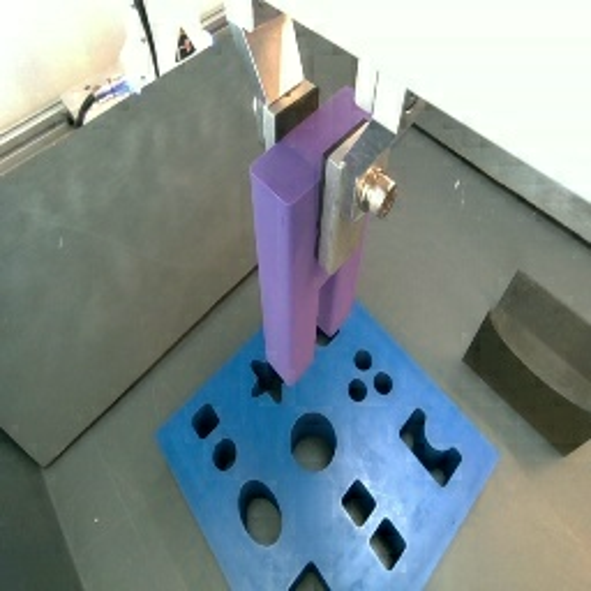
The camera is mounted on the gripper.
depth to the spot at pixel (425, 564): 0.29 meters
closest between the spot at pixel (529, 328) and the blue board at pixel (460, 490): the blue board at pixel (460, 490)
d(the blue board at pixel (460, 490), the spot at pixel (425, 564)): 0.06 meters
